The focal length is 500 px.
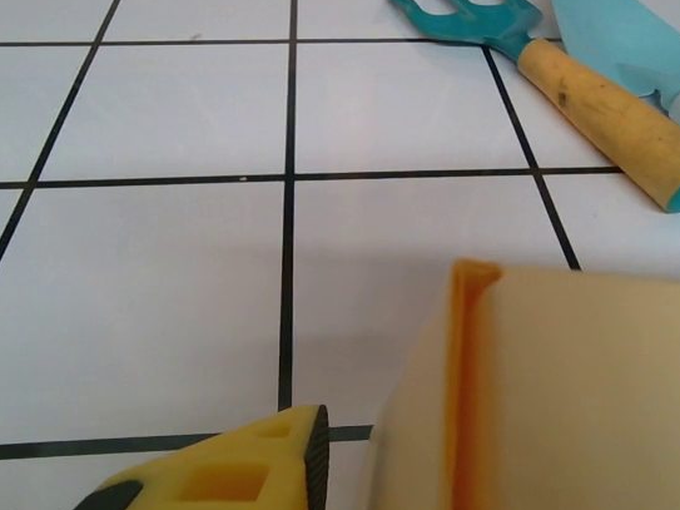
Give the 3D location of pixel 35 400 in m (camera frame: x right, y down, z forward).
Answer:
(-0.086, 0.041, 0.142)

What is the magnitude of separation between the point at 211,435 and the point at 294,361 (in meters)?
0.031

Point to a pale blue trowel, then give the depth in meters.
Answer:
[628, 26], 0.243 meters

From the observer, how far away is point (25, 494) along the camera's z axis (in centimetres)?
12.7

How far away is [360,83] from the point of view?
23.3cm

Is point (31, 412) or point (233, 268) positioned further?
point (233, 268)

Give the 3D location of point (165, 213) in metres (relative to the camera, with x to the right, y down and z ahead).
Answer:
(-0.064, -0.015, 0.184)

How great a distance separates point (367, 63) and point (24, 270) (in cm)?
17.3

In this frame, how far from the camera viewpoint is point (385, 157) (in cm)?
20.3

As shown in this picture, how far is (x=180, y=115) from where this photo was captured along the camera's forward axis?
0.218m

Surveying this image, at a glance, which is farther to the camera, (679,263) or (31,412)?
(679,263)

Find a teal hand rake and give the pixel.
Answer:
(546, 58)

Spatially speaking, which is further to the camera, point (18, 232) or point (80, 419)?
point (18, 232)

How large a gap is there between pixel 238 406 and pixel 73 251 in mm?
84

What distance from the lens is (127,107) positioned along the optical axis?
22.2 cm

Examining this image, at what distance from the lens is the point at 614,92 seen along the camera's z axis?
19.6cm

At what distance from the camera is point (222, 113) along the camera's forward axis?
0.220 meters

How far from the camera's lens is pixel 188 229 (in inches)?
7.06

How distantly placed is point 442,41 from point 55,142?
190mm
